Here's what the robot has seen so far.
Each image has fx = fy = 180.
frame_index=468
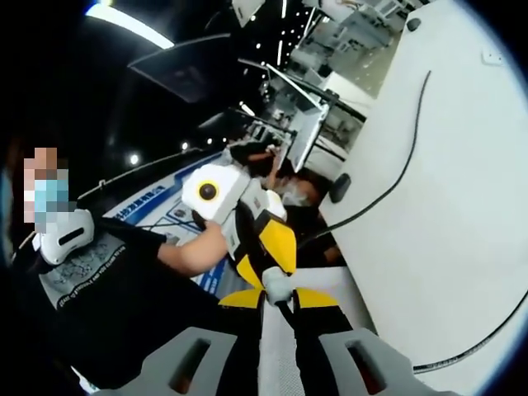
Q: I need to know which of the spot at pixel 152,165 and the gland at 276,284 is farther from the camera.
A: The spot at pixel 152,165
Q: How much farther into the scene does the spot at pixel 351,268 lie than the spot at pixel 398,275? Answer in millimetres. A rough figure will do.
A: 119 mm
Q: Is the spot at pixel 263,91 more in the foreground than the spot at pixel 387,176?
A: No
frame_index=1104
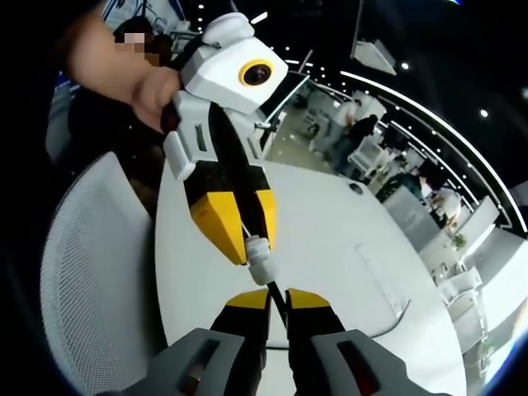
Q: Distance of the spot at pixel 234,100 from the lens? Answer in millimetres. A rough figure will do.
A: 126 mm
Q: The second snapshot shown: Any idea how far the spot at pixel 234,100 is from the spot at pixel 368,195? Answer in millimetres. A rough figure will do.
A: 1089 mm
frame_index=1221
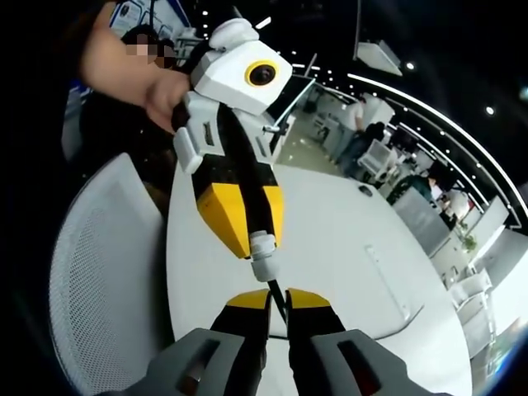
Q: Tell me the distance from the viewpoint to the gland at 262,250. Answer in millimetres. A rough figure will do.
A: 108 mm
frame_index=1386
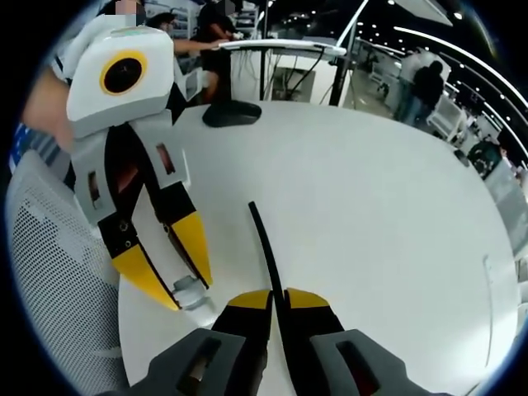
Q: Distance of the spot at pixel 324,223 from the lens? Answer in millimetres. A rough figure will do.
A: 165 mm
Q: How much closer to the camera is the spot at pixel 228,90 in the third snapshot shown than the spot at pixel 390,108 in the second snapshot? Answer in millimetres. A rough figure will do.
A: 3716 mm
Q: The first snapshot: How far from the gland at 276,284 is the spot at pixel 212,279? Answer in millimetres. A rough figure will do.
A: 1753 mm
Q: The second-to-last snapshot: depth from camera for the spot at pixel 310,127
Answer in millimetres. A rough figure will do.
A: 4433 mm
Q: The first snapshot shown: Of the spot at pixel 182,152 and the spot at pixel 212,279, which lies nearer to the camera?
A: The spot at pixel 212,279
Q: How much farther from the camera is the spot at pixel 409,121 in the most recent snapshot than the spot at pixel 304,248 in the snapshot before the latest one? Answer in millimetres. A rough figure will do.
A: 1617 mm
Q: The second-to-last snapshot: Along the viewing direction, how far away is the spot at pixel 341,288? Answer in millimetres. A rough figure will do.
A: 369 mm
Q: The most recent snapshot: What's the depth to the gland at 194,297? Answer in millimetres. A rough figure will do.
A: 86 mm
